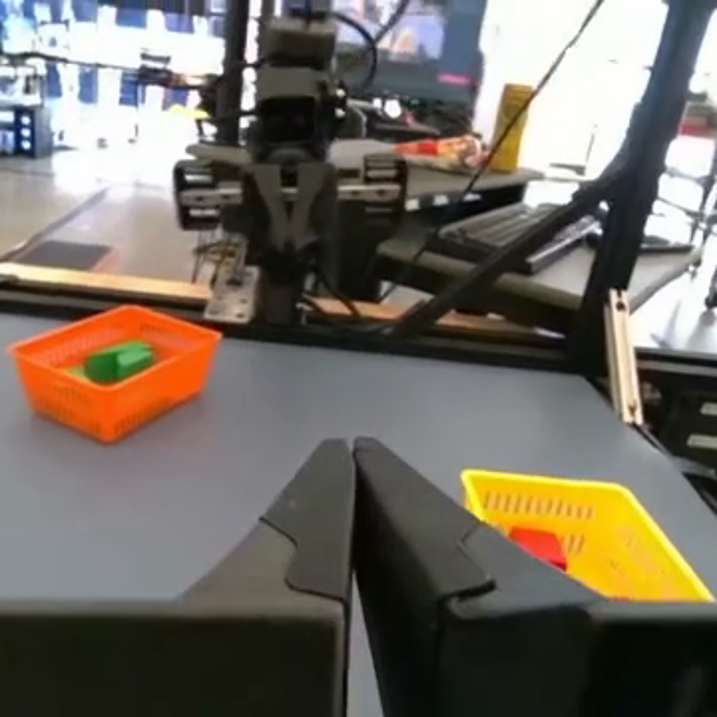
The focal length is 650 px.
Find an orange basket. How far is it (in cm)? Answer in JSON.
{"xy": [100, 409], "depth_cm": 49.3}
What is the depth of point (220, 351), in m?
0.695
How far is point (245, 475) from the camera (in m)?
0.494
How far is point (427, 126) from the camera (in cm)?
125.6
